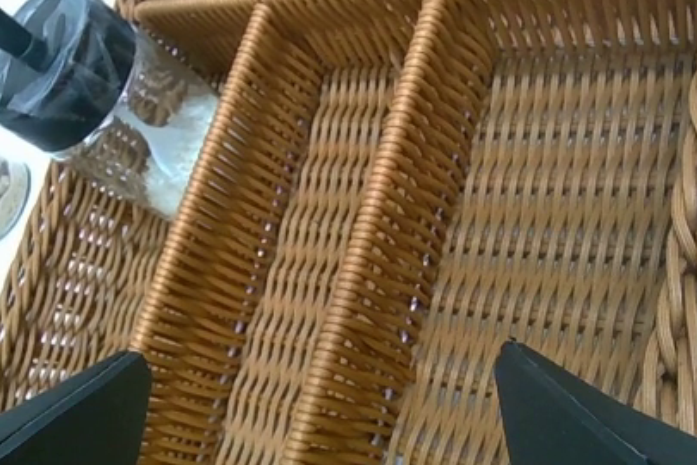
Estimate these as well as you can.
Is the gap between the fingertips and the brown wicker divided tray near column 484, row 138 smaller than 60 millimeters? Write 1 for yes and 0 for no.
0
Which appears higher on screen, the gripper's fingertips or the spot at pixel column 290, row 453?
the gripper's fingertips
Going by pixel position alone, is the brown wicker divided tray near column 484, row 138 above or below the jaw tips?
above
